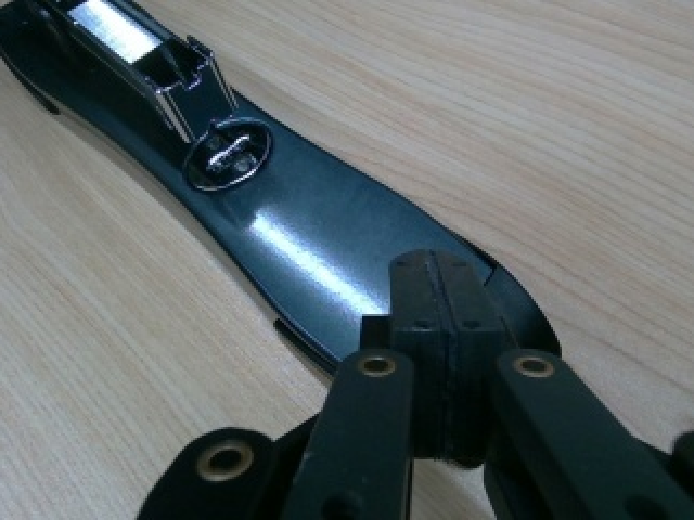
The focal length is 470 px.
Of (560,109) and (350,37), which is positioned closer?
(560,109)

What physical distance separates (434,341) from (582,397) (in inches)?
0.89

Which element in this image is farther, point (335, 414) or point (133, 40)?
point (133, 40)

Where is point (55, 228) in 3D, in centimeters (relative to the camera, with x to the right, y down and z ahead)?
(-9.5, -1.0, 16.3)

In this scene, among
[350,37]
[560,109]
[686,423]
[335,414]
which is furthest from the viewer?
[350,37]

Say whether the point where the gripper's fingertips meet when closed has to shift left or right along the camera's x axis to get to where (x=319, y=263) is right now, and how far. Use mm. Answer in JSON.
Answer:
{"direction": "left", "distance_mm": 25}

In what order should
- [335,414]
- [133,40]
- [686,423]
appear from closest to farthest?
[335,414], [686,423], [133,40]

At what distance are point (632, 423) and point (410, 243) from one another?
6.9cm

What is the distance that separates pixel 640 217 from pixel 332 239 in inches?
3.60

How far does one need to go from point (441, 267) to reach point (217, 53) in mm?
151

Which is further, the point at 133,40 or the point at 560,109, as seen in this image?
the point at 560,109

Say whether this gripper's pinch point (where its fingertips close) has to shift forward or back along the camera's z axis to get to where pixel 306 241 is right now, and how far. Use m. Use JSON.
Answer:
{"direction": "forward", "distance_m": 0.021}

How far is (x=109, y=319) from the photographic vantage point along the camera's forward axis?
144 millimetres

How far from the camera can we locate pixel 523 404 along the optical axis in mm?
59

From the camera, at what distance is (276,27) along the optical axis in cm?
19.7

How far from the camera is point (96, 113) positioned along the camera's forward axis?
164 mm

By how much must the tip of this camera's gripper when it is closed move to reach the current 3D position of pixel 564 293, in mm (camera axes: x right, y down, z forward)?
(42, 3, 15)

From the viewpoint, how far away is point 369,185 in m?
0.134

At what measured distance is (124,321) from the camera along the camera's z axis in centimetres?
14.3

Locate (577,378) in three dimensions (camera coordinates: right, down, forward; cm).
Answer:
(3.2, 1.7, 6.3)

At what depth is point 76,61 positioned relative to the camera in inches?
6.55

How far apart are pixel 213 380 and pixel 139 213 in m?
0.065

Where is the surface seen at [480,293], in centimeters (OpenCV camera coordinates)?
(2.4, 0.6, 8.2)

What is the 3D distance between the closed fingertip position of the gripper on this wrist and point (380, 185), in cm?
3.5

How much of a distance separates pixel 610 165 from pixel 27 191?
19.7 cm

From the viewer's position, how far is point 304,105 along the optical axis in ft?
0.570

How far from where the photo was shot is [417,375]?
7.4 centimetres
